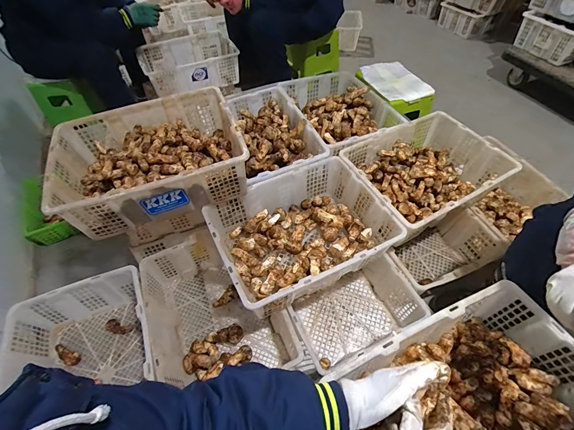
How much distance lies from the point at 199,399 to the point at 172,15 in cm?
244.7

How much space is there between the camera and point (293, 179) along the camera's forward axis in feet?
3.103

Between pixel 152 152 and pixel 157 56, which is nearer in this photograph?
pixel 152 152

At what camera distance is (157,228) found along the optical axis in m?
0.960

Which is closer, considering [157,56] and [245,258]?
[245,258]

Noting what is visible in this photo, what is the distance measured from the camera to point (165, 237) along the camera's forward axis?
3.281 feet

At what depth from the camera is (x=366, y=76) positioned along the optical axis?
1.375 metres

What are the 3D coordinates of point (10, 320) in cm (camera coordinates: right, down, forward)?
(-81.0, 31.0, 84.8)

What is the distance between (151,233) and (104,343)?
380 mm

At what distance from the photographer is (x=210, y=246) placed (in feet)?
3.424

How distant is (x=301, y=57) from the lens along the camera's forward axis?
184.3 cm

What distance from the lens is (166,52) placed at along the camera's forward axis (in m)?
1.667

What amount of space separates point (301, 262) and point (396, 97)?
884 millimetres

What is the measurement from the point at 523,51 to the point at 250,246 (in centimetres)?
208.6

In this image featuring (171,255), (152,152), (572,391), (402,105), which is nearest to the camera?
(572,391)

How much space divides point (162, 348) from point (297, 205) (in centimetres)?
59.3

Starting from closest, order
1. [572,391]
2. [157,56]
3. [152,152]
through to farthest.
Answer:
[572,391]
[152,152]
[157,56]

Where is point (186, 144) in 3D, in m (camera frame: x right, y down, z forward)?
(-0.300, -0.210, 0.862)

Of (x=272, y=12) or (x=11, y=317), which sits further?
(x=272, y=12)

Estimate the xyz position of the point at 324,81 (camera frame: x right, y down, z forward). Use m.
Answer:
(0.179, -0.643, 1.390)

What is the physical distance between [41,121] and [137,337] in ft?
6.315

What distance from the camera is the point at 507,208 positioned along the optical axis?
3.686 ft

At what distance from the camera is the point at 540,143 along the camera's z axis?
155.1cm
